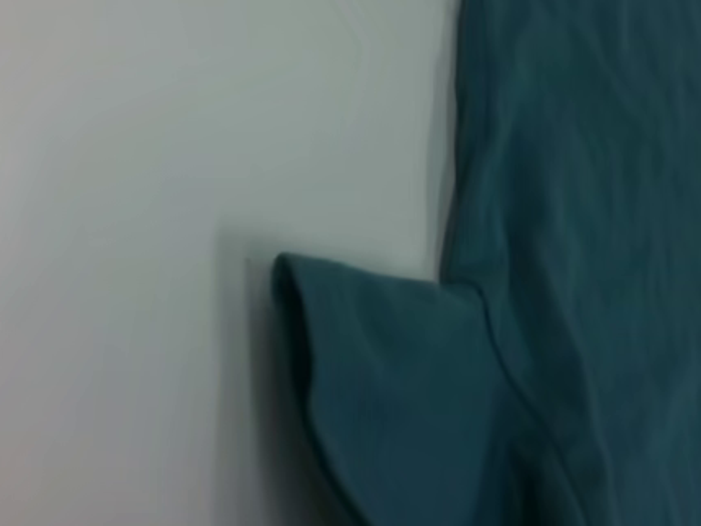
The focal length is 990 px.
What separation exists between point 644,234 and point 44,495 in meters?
0.303

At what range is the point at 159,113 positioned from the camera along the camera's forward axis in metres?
0.218

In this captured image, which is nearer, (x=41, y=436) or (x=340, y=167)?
(x=41, y=436)

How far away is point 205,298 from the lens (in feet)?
0.680

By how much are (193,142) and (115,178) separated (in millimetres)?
28

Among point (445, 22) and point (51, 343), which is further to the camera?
point (445, 22)

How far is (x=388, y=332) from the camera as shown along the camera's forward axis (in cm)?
24.9

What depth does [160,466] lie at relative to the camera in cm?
18.3

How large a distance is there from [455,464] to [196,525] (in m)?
0.086

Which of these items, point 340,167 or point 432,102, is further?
point 432,102

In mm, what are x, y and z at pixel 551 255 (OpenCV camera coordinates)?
(63, -2, 320)

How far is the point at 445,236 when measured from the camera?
29.4 cm

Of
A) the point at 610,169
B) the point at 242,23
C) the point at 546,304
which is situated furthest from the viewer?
the point at 610,169

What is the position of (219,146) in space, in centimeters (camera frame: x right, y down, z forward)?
(-3.0, -2.7, 22.9)

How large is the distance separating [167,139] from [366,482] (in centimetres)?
8.8

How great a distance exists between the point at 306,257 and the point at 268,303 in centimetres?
1.8

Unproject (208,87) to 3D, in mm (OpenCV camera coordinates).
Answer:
(-34, -42, 234)

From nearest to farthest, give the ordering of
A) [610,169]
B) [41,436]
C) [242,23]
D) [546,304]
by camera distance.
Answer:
[41,436] → [242,23] → [546,304] → [610,169]

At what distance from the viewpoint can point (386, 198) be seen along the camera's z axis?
0.908 feet

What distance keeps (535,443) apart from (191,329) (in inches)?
4.53

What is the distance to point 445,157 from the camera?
312 mm

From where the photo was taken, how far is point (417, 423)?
9.68 inches

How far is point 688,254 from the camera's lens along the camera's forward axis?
1.447 ft
